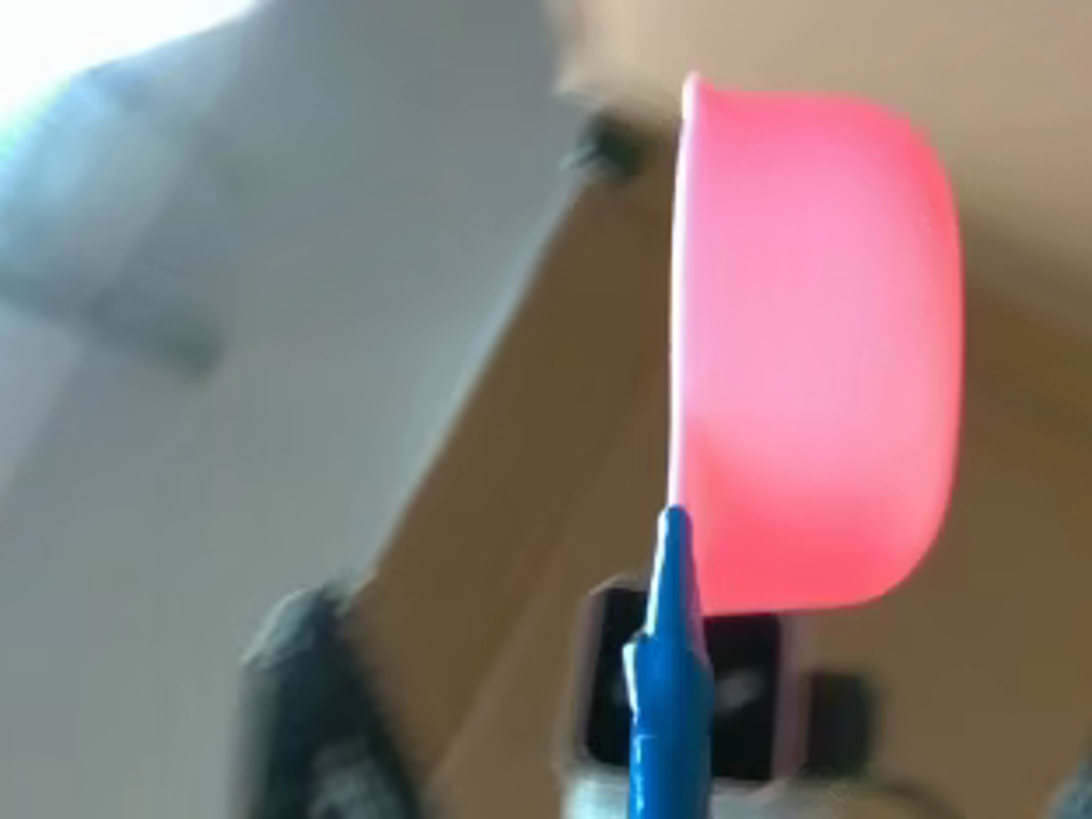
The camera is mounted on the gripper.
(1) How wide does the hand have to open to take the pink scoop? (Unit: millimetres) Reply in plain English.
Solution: The pink scoop measures 35 millimetres across.
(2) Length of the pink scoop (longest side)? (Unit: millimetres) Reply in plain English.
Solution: Based on the photo, the length of the pink scoop is estimated at 63 millimetres.
